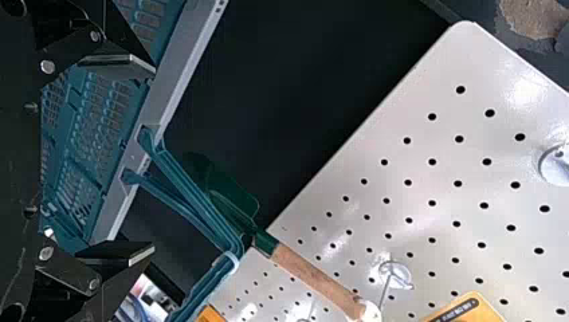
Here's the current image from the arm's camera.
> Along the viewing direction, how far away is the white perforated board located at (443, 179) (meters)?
Around 0.260 m.
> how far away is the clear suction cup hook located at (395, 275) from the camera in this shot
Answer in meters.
Its depth is about 0.311 m.
